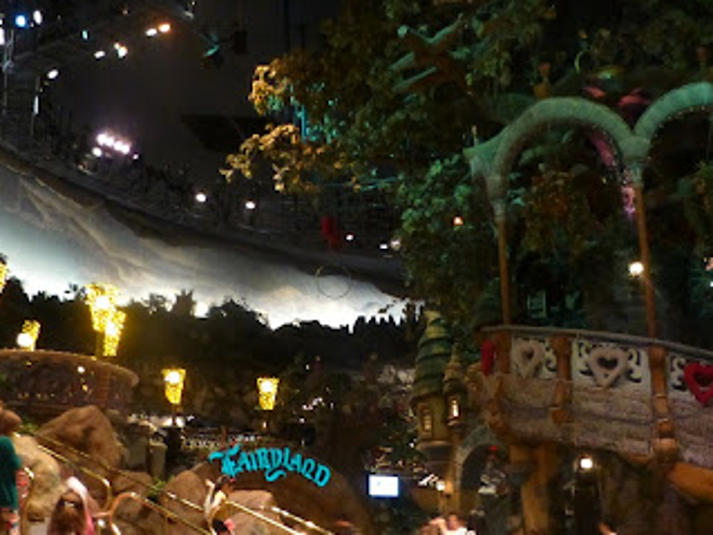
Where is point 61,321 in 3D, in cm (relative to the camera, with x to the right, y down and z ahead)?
(-1010, 184, 3365)

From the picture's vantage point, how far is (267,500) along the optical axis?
54.7 feet

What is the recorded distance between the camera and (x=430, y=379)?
2216 cm

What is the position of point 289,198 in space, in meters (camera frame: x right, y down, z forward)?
(-3.00, -3.06, 44.25)

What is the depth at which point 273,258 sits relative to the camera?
4488 centimetres

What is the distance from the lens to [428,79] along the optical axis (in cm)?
1685

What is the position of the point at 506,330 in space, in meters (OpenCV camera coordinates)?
(2.12, 0.89, 14.05)

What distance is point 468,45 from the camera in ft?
56.8

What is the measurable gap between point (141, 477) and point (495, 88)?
8.75 metres

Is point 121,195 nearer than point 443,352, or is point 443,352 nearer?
point 443,352

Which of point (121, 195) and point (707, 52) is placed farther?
point (121, 195)

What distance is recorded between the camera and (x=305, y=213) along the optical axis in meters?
43.9

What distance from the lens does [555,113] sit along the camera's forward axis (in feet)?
49.6

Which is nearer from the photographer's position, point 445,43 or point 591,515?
point 445,43

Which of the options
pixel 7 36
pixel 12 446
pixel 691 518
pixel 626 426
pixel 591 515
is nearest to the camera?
pixel 12 446

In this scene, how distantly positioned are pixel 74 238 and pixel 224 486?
62.4 ft

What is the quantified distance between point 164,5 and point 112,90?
648 centimetres

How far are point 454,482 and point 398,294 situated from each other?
950 inches

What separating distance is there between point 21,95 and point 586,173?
23263 mm

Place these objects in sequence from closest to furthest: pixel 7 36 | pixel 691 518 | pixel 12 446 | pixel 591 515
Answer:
pixel 12 446, pixel 691 518, pixel 591 515, pixel 7 36

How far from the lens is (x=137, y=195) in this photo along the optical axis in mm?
39426

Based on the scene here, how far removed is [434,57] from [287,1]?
15217 mm

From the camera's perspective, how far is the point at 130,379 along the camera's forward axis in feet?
65.7
